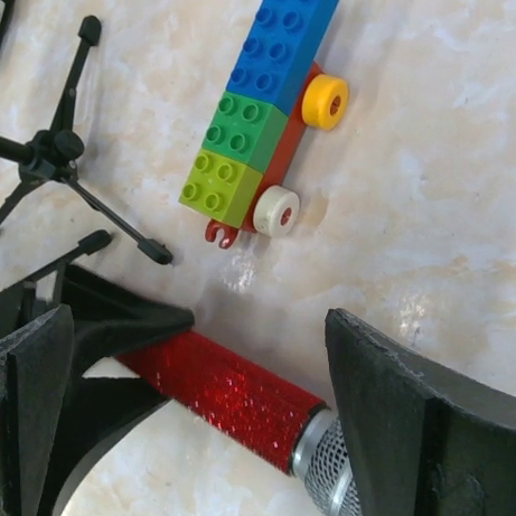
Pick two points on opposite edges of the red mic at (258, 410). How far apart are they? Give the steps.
Real size ~ 3.8 cm
Edges: (236, 440), (281, 379)
Size in the image = sqrt((281 - 236)**2 + (440 - 379)**2) = 76 px
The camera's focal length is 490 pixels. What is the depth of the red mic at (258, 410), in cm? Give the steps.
Depth = focal length * real size / size in the image = 490 * 3.8 / 76 = 24.5 cm
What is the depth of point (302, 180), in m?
0.275
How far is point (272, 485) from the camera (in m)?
0.262
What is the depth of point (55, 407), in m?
0.129
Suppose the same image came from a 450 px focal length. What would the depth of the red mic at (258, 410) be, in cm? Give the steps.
Depth = focal length * real size / size in the image = 450 * 3.8 / 76 = 22.5 cm
